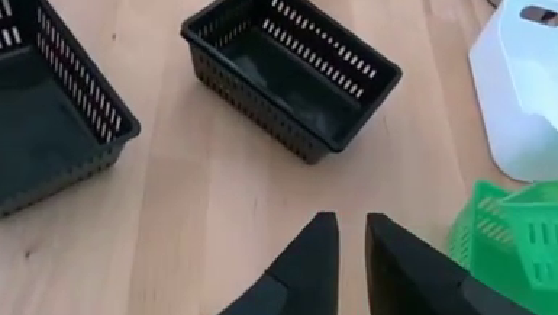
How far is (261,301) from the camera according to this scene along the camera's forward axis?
0.224 feet

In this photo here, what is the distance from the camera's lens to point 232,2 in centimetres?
40.3

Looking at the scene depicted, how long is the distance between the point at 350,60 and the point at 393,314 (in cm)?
36.2

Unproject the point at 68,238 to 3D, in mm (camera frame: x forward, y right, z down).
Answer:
(316, -139, 54)

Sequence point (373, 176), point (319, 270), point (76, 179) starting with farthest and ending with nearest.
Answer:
1. point (373, 176)
2. point (76, 179)
3. point (319, 270)

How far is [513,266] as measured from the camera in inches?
14.73

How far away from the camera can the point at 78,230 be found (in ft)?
1.053

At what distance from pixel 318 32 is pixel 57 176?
0.248m

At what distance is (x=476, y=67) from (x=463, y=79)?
0.021 m

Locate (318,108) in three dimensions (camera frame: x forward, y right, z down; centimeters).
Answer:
(42.6, 3.6, -4.4)

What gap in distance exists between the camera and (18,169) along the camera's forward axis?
329mm

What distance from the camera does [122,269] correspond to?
31.1 cm

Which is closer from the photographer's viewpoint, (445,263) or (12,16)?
(445,263)

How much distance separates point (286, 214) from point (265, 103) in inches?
3.41

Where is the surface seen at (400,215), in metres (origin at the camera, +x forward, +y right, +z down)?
(0.387, 0.102, 0.049)

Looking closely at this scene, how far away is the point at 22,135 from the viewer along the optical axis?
1.125 feet

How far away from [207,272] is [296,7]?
24.4 cm

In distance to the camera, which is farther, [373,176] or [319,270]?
[373,176]

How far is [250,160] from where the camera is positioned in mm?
383

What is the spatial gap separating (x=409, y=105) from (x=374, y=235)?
387 mm

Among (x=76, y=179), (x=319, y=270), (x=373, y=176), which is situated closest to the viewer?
(x=319, y=270)

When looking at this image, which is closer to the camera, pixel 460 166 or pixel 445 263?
pixel 445 263

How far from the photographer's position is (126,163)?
0.357 meters
